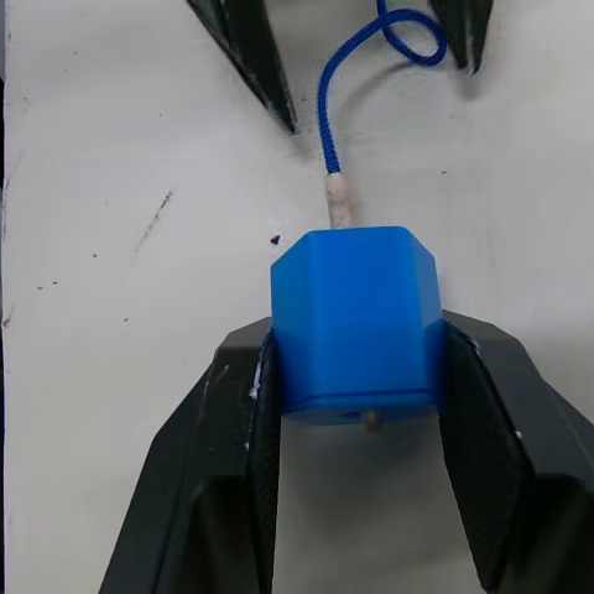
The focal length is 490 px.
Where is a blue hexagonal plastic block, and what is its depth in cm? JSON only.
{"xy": [355, 293], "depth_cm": 8.0}
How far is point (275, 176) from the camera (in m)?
0.12
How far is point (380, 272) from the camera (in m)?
0.08
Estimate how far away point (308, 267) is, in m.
0.08
